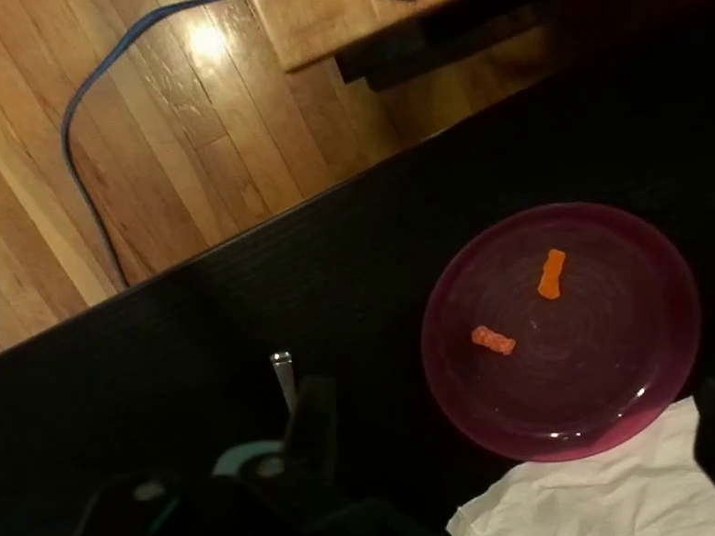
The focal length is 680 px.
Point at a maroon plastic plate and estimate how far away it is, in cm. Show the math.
Location: (550, 403)
Edge pixels: (422, 332), (699, 332)
Span in pixels = 699 − 422 = 277 px
Physical span ≈ 18.4 cm
Distance = focal length × physical span ÷ span in pixels = 680 × 18.4 ÷ 277 = 45.2 cm
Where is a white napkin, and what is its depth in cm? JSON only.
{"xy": [632, 498], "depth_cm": 51.3}
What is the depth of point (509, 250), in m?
0.448
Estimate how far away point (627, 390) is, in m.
0.479
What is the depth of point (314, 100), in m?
1.126
